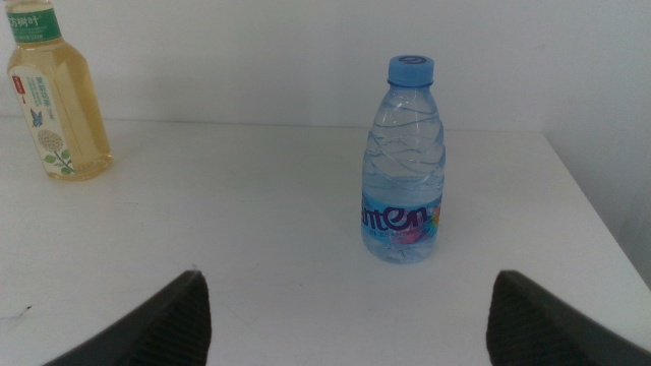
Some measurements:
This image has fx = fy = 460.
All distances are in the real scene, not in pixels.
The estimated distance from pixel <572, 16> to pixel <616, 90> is 11.5 cm.
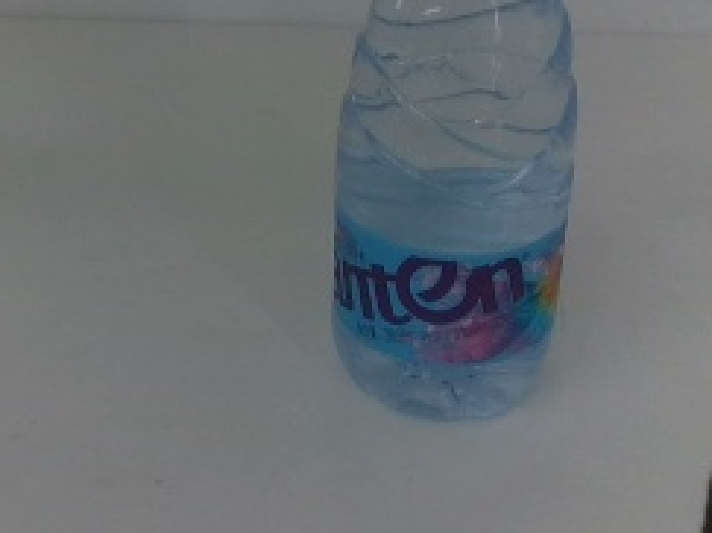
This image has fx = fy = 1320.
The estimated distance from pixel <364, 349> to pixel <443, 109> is 8.0 cm.
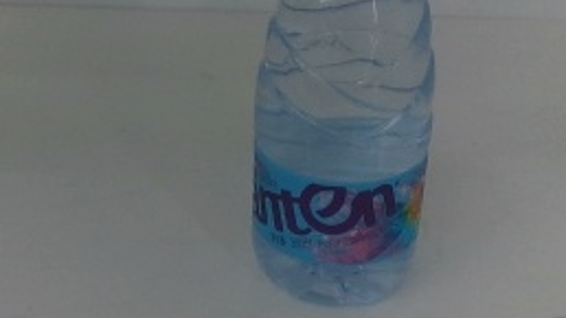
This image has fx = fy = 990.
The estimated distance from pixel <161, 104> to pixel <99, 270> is 14.7 cm.
